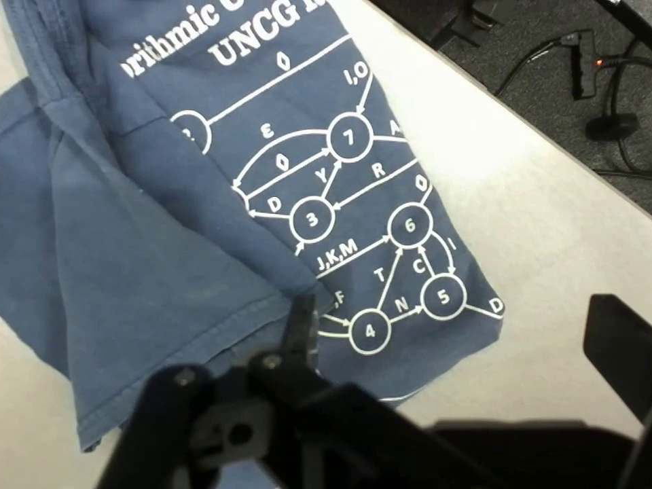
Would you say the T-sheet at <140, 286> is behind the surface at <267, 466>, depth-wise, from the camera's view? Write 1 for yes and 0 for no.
1
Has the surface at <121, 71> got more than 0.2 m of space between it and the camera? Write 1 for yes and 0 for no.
1
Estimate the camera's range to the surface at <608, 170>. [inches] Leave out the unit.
39.9
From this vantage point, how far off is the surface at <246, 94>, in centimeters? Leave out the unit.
28.9
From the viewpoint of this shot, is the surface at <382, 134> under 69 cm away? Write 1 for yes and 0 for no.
1
